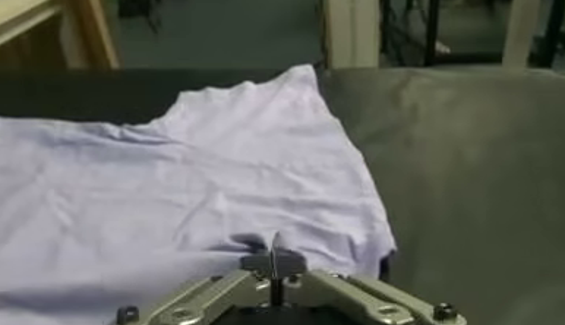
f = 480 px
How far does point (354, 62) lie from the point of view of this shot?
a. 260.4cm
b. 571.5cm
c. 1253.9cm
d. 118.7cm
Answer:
d
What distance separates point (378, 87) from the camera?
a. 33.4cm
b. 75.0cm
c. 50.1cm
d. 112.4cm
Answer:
c
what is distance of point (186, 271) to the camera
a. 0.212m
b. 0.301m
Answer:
b
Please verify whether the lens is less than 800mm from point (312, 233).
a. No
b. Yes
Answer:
b
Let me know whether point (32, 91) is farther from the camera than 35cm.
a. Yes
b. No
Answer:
a
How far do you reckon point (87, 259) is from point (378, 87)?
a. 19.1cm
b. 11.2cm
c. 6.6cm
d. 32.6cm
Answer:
d
